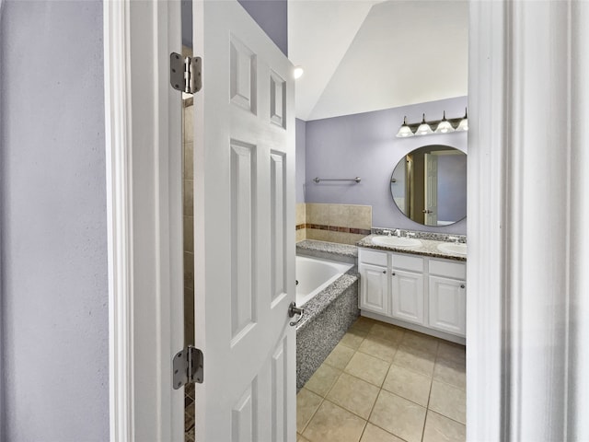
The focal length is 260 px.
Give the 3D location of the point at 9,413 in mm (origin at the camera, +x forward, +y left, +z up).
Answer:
(1052, 1142, -773)

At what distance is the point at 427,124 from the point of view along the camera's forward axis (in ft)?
9.19

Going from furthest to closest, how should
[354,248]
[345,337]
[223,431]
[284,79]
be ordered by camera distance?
[354,248]
[345,337]
[284,79]
[223,431]

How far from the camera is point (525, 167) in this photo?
0.24 metres

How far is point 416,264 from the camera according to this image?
2.44 metres

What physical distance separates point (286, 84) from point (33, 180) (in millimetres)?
976

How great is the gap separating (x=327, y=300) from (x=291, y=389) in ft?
3.55

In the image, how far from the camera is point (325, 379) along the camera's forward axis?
196 cm

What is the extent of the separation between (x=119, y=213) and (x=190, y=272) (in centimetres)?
76

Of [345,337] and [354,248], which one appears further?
[354,248]

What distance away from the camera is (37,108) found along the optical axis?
853mm

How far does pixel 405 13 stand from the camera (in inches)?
81.1

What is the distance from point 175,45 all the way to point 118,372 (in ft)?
2.62

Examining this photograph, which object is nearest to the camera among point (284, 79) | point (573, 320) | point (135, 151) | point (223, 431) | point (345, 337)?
point (573, 320)

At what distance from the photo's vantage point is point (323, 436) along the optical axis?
1511 millimetres

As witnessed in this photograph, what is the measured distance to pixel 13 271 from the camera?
3.27 ft

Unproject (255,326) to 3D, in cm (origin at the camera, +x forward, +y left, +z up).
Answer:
(92, 14, -37)

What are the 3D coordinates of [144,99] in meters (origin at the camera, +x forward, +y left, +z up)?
(0.60, 0.34, 0.28)

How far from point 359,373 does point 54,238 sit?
2.07 meters

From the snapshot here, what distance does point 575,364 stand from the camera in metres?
0.22

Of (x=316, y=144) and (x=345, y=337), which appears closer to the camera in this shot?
(x=345, y=337)

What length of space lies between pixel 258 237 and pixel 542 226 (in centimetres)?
77

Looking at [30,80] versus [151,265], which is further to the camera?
[30,80]
